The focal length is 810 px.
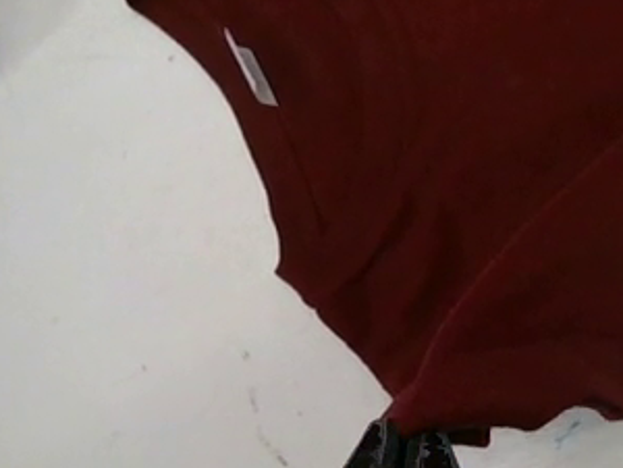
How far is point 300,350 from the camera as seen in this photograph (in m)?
0.401

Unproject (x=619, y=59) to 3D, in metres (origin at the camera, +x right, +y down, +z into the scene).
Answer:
(0.128, -0.073, 0.326)

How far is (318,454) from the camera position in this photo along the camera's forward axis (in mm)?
397

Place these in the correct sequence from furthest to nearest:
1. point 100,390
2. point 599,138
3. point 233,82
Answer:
point 100,390 → point 233,82 → point 599,138

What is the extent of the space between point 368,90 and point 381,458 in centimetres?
27.9

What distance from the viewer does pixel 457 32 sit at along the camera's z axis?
1.178 feet

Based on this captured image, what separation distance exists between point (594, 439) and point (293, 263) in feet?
0.534

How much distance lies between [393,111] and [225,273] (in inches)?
4.71

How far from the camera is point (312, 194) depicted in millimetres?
392

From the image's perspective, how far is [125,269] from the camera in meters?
0.448

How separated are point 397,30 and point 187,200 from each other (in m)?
0.138

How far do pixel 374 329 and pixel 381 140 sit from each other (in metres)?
0.087

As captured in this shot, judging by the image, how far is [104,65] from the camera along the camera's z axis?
0.453 m

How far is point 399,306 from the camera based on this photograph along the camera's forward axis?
0.369 metres

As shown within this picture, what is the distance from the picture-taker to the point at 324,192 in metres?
0.388

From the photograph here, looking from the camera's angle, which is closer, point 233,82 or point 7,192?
point 233,82

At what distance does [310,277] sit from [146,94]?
0.437 ft

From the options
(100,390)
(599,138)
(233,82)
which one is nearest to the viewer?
(599,138)

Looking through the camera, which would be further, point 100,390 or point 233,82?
point 100,390

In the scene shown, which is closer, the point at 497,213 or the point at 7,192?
the point at 497,213

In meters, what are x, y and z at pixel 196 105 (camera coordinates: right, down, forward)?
(-0.056, -0.064, 0.427)

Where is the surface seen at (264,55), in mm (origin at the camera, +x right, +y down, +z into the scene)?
(-21, -85, 405)

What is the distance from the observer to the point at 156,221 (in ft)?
1.439
